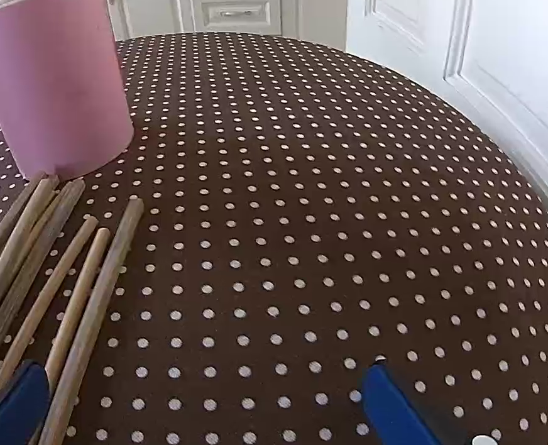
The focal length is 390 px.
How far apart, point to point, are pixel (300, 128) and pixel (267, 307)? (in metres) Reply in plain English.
The Euclidean distance from pixel (300, 128) to pixel (267, 307) measures 0.131 m.
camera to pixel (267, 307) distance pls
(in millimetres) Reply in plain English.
From the viewpoint of this photo, pixel (267, 307) is 145 mm away.
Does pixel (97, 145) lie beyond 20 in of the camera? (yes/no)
no
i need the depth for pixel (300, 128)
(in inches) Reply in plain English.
Pixel (300, 128) has a depth from the camera of 9.4 in.
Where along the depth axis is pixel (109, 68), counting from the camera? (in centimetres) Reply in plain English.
Along the camera's viewing axis, pixel (109, 68) is 19.0 cm out.
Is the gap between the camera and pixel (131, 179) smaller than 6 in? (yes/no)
no
